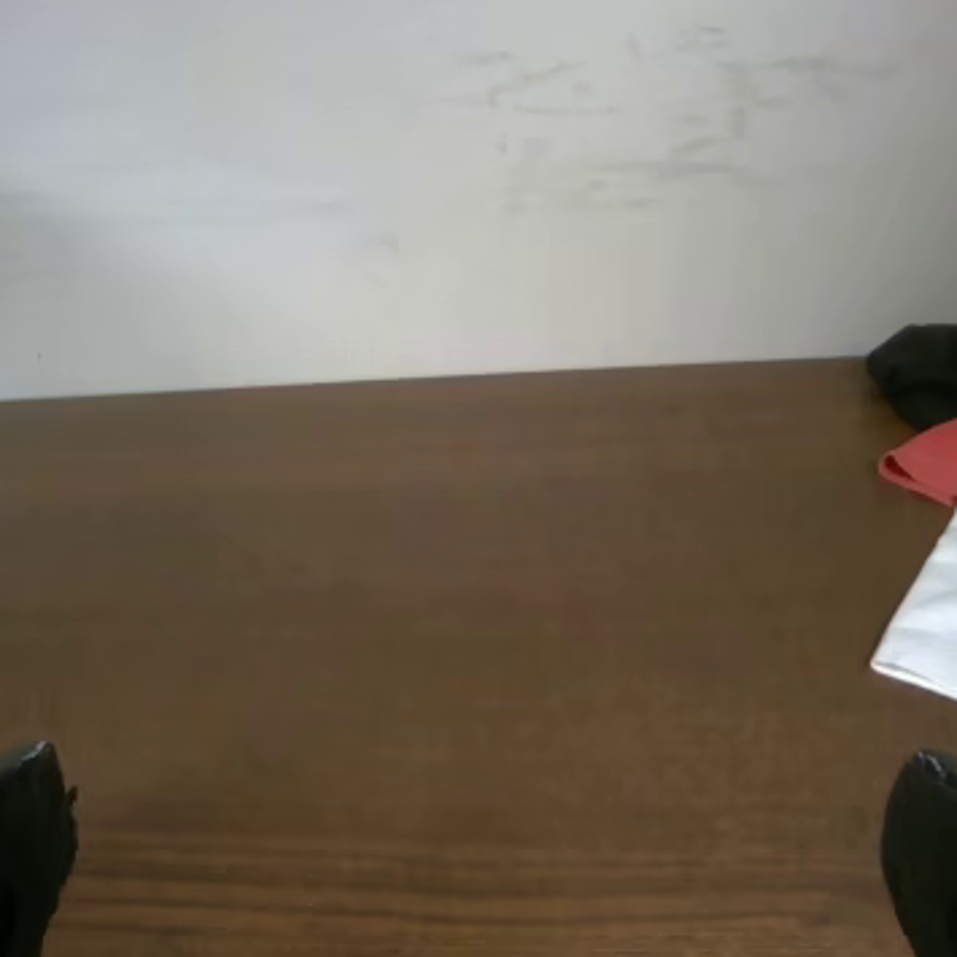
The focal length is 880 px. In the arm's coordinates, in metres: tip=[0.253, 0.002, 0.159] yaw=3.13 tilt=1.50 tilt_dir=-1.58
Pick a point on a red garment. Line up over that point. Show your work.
Red garment: at (931, 467)
Going straight down, the gripper lands: below the image
Gap right in the image ≈ 0.227 m
Gap up in the image ≈ 0.337 m
Image right, in the arm's axes = (cos(yaw), sin(yaw)) = (cos(3.13), sin(3.13)) = (-1.000, 0.012)
Image up, in the arm's axes = (-sin(yaw), cos(yaw)) = (-0.012, -1.000)
Move = gap right × image right + gap up × image up = 0.227 × (-1.000, 0.012) + 0.337 × (-0.012, -1.000) = (-0.231, -0.334) m
Goal = tip + move = (0.253, 0.002) + (-0.231, -0.334) = (0.022, -0.332) m
Distance to move = √((-0.231)² + (-0.334)²) = 0.406 m
Already lined up (within 0.02 m)? 0.406 ≥ 0.02, so no
